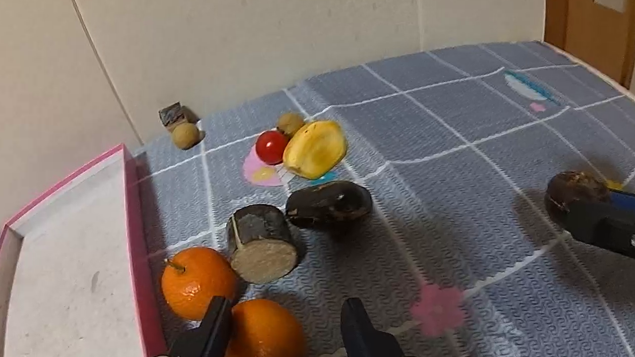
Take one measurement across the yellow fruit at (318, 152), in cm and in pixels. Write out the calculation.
Actual size ≈ 3.6 cm
Edge pixels: (297, 131), (333, 166)
Apparent size = √((333 − 297)² + (166 − 131)²) = 50 px
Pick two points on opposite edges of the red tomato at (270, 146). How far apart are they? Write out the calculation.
Actual size ≈ 2.7 cm
Edge pixels: (265, 162), (276, 130)
Apparent size = √((276 − 265)² + (162 − 130)²) = 34 px
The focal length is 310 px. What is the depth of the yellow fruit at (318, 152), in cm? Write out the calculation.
Distance = focal length × actual size ÷ apparent size = 310 × 3.6 ÷ 50 = 22.3 cm
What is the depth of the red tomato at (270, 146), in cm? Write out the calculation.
Distance = focal length × actual size ÷ apparent size = 310 × 2.7 ÷ 34 = 24.6 cm
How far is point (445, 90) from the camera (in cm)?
27.4
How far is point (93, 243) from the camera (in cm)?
23.1
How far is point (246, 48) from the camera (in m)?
0.303
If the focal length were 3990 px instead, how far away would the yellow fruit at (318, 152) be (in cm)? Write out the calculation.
Distance = focal length × actual size ÷ apparent size = 3990 × 3.6 ÷ 50 = 287.3 cm
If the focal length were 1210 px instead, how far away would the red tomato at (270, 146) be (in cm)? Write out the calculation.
Distance = focal length × actual size ÷ apparent size = 1210 × 2.7 ÷ 34 = 96.1 cm
